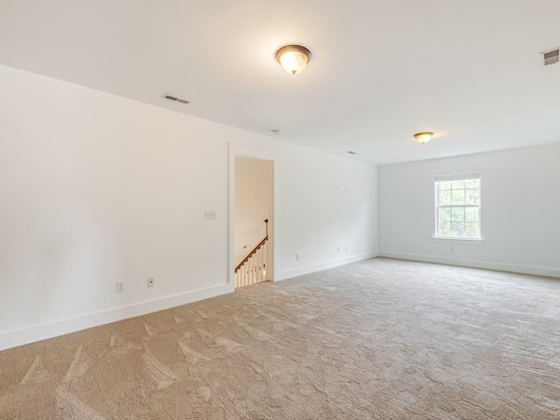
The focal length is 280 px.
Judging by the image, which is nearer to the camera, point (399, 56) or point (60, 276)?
point (399, 56)

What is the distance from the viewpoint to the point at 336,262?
6125 mm

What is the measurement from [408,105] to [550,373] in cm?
288

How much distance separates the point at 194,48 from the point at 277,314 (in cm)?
282

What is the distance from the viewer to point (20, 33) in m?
2.16

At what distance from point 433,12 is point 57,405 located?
3.47 m

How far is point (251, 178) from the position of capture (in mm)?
6804

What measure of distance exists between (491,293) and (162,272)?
4.65m

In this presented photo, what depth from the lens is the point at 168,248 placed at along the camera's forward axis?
11.8 feet

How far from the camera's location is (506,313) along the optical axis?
3.19 metres

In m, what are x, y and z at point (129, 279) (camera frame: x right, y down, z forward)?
(-1.73, 0.80, 3.29)

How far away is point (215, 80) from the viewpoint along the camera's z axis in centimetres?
281

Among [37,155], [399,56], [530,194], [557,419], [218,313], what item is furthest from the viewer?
[530,194]

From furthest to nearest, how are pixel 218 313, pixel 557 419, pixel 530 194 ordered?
1. pixel 530 194
2. pixel 218 313
3. pixel 557 419

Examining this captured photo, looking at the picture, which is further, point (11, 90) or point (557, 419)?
point (11, 90)

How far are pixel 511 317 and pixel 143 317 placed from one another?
424 cm

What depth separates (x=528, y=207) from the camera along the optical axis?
5.18 m

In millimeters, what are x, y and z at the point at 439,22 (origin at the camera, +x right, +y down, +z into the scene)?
(1107, -1303, 1871)

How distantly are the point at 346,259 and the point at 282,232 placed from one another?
2215mm

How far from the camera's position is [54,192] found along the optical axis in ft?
9.36

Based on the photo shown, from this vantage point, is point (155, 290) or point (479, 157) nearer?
point (155, 290)

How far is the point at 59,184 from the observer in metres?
2.88

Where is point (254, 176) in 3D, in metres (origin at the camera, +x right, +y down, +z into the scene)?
(-0.61, -0.81, 6.75)
